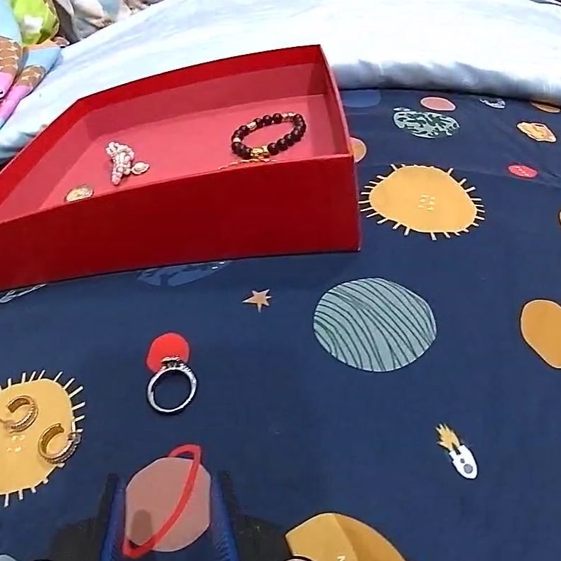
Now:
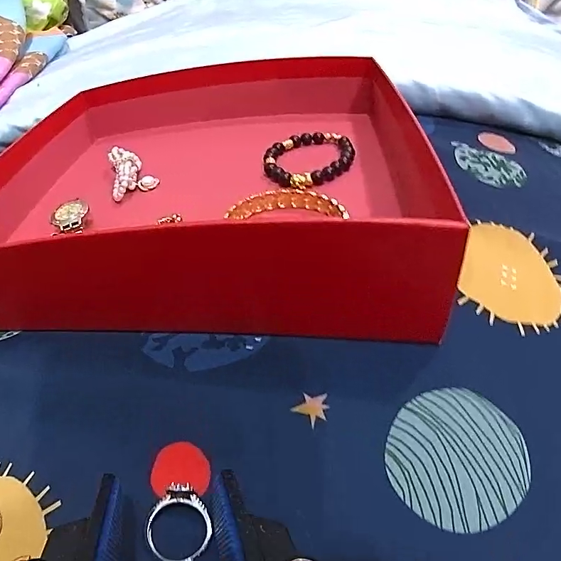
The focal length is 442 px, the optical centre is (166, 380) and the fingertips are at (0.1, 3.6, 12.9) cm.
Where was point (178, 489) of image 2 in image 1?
[170, 360]
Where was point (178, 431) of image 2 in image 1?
[166, 327]
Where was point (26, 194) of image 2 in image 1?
[42, 184]
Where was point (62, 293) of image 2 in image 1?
[77, 245]
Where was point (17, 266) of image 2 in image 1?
[43, 228]
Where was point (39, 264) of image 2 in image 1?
[59, 224]
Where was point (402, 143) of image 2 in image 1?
[334, 113]
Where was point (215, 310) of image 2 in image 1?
[191, 248]
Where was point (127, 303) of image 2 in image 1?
[125, 246]
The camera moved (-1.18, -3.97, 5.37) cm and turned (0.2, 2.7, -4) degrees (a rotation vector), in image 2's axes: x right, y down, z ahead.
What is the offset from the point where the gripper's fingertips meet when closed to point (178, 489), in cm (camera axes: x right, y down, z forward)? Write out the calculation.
In image 1: (170, 360)
Lens distortion: small
Corrected for the turn = (170, 360) rotated by (-0.2, -2.7, 4) degrees = (151, 361)
Disparity in y = 361 − 489 = -128 px
Pixels from centre = 361 − 380 = -19 px
Depth = (focal length × move down − pixels from centre × move ahead) / disparity = (442 × (-3.97) − (-19) × 5.37) / (-128) = (-1754.74 − (-102.03)) / (-128) = -1652.71 / (-128) = 12.9 cm
Right of the camera = (x − centre x) × depth / focal length = (178 − 166) × 12.9 / 442 = 0.4 cm
Down from the camera = (y − centre y) × depth / focal length = (489 − 380) × 12.9 / 442 = 3.2 cm
Offset = (right, down, depth) − fingertips = (0.4, 3.2, 12.9) − (0.1, 3.6, 12.9) = (0.3, -0.4, 0.0) cm
Between the fingers? yes
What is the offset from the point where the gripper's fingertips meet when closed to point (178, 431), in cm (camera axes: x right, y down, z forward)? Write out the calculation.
In image 1: (166, 327)
Lens distortion: small
Corrected for the turn = (166, 327) rotated by (-0.2, -2.7, 4) degrees = (149, 328)
Disparity in y = 328 − 431 = -103 px
Pixels from centre = 328 − 380 = -52 px
Depth = (focal length × move down − pixels from centre × move ahead) / disparity = (442 × (-3.97) − (-52) × 5.37) / (-103) = (-1754.74 − (-279.24)) / (-103) = -1475.5 / (-103) = 14.3 cm
Right of the camera = (x − centre x) × depth / focal length = (178 − 166) × 14.3 / 442 = 0.4 cm
Down from the camera = (y − centre y) × depth / focal length = (431 − 380) × 14.3 / 442 = 1.7 cm
Offset = (right, down, depth) − fingertips = (0.4, 1.7, 14.3) − (0.1, 3.6, 12.9) = (0.3, -1.9, 1.4) cm
Between the fingers? no
